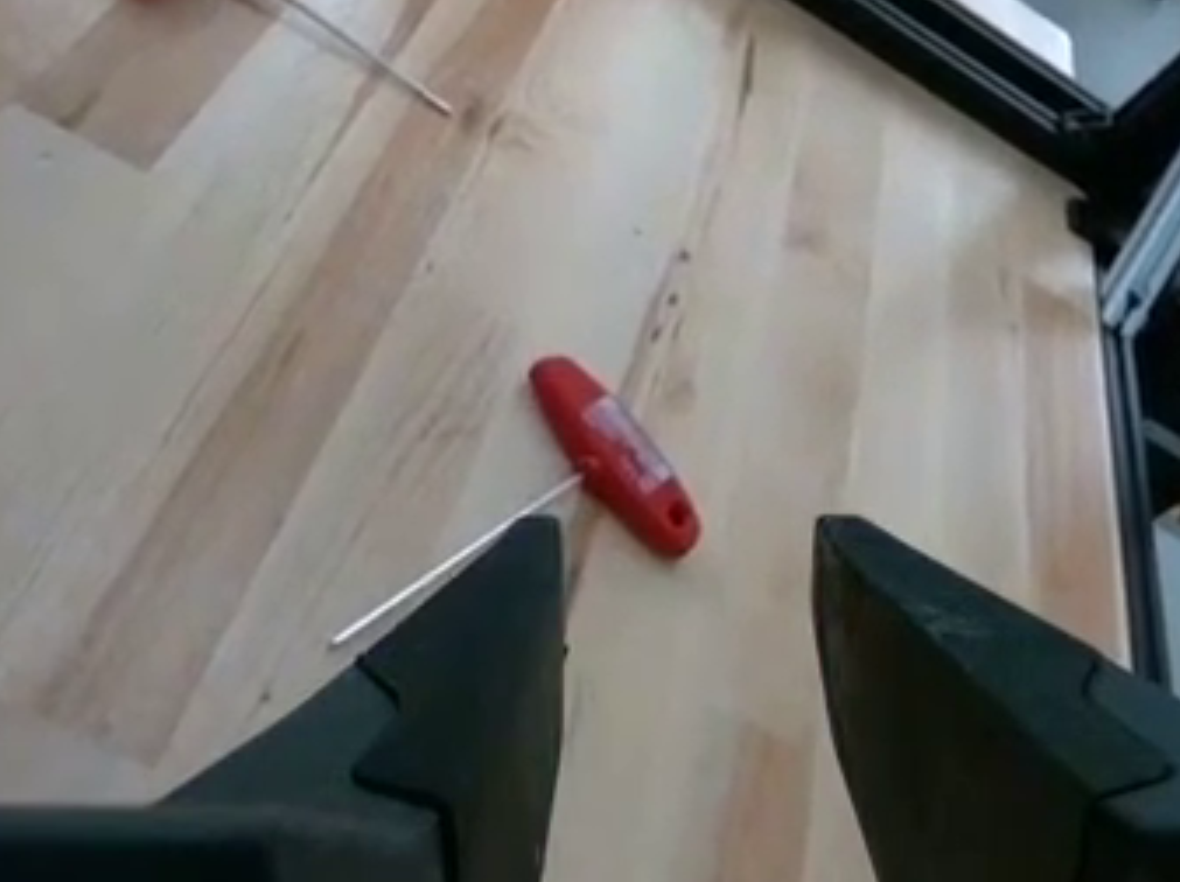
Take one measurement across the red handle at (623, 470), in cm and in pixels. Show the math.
True size ≈ 7.9 cm
Edge pixels: (538, 361), (687, 551)
Apparent size = √((687 - 538)² + (551 - 361)²) = 241 px
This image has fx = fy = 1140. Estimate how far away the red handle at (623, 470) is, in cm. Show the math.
Distance = focal length × true size / apparent size = 1140 × 7.9 / 241 = 37.4 cm
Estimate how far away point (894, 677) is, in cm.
8.5
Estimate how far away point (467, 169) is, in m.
0.424
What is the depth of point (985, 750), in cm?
7.1
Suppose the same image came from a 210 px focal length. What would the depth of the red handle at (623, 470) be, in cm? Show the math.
Distance = focal length × true size / apparent size = 210 × 7.9 / 241 = 6.9 cm
